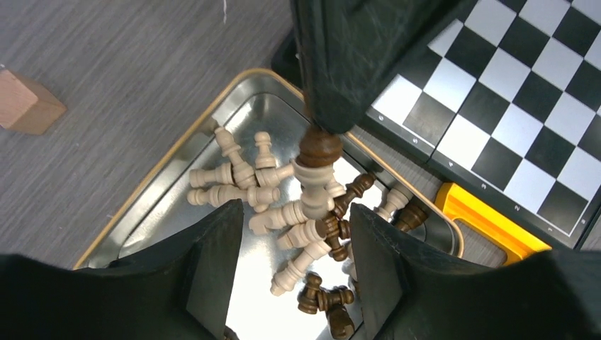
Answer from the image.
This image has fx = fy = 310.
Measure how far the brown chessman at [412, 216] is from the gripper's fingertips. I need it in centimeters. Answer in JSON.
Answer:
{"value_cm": 11.7}
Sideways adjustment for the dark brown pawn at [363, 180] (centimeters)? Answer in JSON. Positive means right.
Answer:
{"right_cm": 5.1}
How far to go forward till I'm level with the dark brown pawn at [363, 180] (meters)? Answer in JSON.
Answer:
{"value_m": 0.061}
